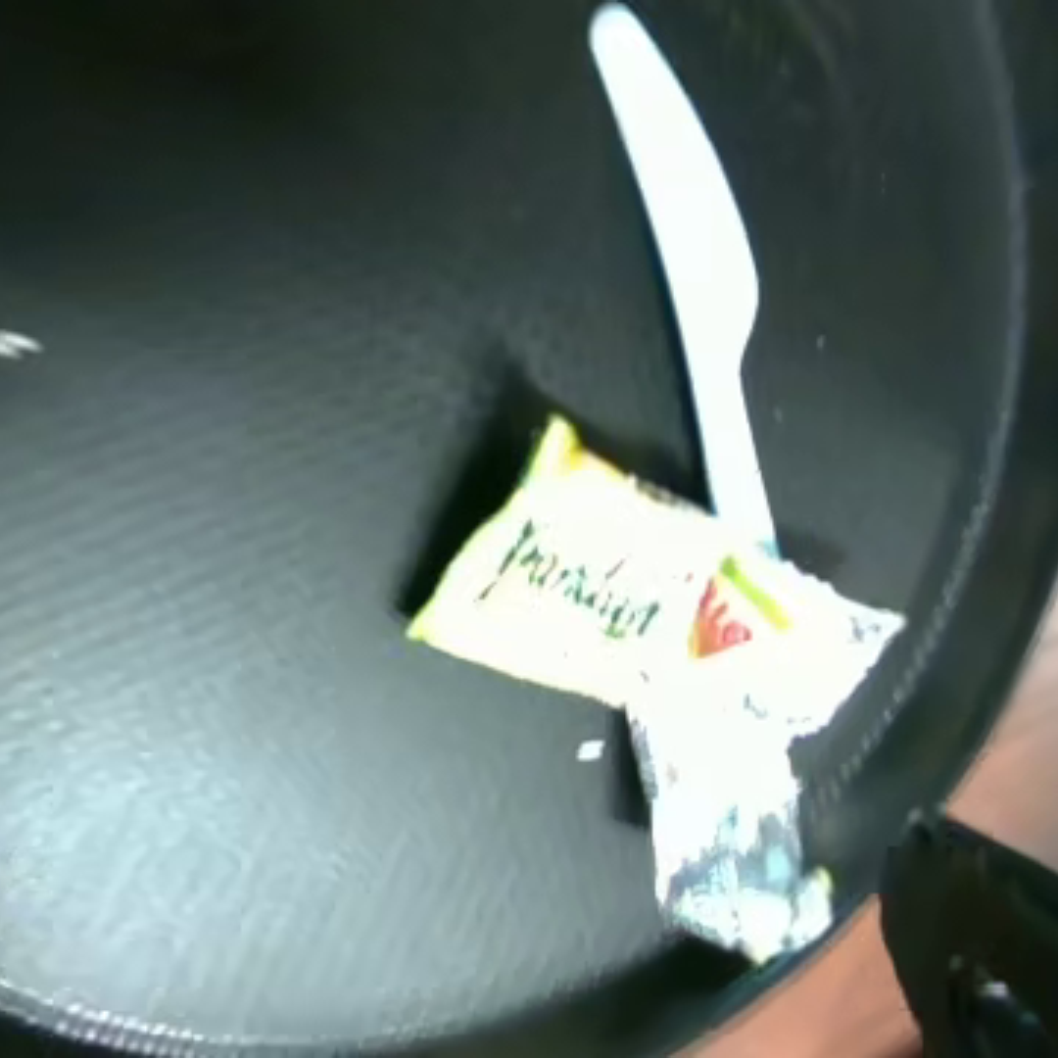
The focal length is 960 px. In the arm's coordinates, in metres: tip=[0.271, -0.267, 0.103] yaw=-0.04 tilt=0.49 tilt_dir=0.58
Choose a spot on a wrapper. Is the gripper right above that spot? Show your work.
Wrapper: pixel (577, 574)
Spot straight below the gripper: (215, 602)
Gap right in the picture ≈ 0.080 m
Gap up in the picture ≈ 0.002 m
Picture right, in the arm's axes = (cos(yaw), sin(yaw)) = (cos(-0.04), sin(-0.04)) = (0.999, -0.040)
Picture up, in the arm's axes = (-sin(yaw), cos(yaw)) = (0.040, 0.999)
Move = gap right × picture right + gap up × picture up = 0.080 × (0.999, -0.040) + 0.002 × (0.040, 0.999) = (0.080, -0.001) m
Target = tip + move = (0.271, -0.267) + (0.080, -0.001) = (0.351, -0.268) m
Distance to move = √(0.080² + (-0.001)²) = 0.080 m
Lined up (within 0.02 m)? 0.080 ≥ 0.02, so no
